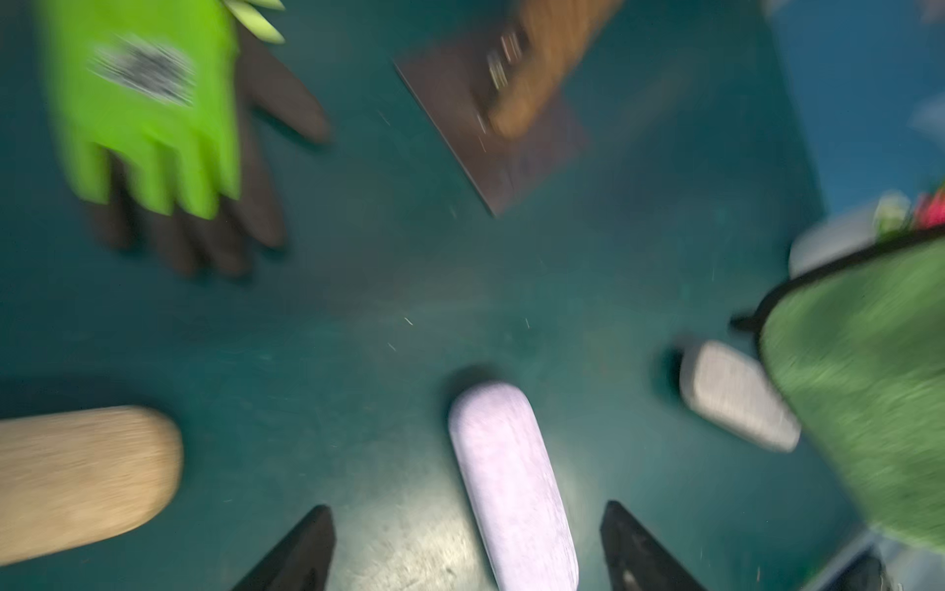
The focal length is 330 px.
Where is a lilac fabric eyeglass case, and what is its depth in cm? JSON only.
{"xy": [510, 481], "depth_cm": 22.2}
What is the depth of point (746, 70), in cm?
42.5
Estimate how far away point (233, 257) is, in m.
0.202
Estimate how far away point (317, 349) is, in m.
0.225
